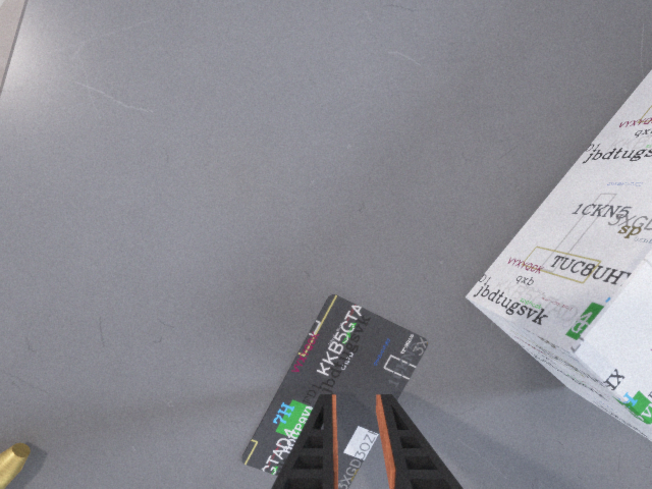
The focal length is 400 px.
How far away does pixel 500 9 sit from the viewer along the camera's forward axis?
0.169 meters

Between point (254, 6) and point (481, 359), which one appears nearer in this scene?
point (254, 6)

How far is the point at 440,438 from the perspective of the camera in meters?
0.197

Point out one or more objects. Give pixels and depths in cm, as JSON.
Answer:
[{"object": "card", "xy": [346, 369], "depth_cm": 18.0}]

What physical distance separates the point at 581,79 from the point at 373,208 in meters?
0.113

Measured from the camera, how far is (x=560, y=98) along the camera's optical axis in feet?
0.594

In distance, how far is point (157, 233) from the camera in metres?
0.156

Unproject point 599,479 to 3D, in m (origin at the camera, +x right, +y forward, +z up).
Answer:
(0.151, 0.221, -0.130)

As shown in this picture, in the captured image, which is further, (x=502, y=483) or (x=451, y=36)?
(x=502, y=483)

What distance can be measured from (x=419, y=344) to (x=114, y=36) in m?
0.175

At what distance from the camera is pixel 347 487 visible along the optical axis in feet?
0.623

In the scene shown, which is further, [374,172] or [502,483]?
[502,483]

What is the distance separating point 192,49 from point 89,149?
0.174ft

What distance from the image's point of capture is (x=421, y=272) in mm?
181

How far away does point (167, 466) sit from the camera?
0.172 metres

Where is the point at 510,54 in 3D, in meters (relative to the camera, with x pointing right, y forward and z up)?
(0.080, 0.173, 0.082)

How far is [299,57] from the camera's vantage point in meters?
0.156

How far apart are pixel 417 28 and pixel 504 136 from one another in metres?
0.060
